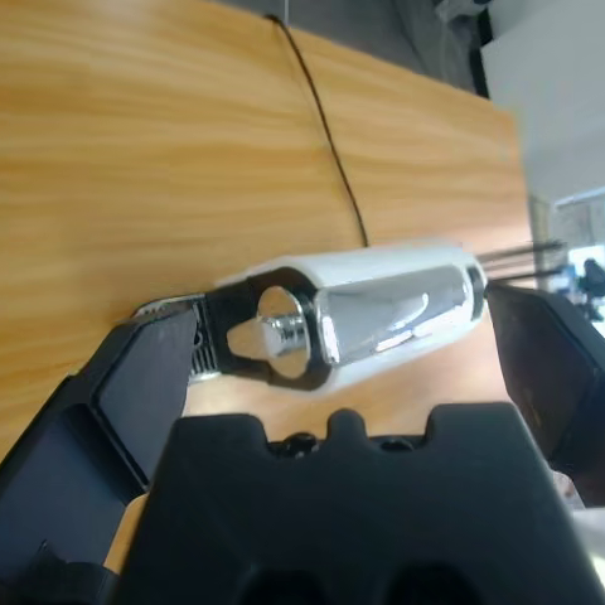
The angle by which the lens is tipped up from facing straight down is 35°.
